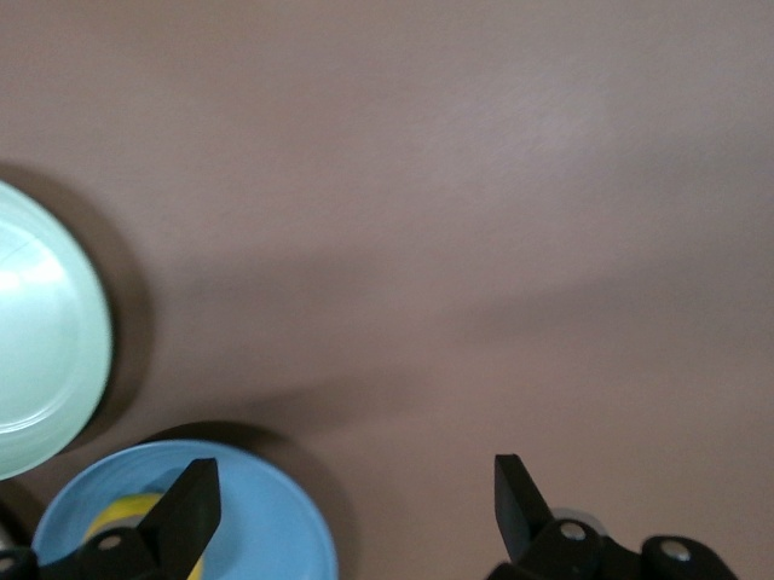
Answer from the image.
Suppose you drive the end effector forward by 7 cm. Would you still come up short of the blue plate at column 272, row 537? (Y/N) Y.
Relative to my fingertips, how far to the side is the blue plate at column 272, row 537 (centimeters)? Left by 7.2 cm.
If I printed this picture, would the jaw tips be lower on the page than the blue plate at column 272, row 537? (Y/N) N.
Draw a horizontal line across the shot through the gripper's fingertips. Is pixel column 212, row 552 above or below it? Below.
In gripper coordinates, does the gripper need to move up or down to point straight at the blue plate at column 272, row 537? Down.
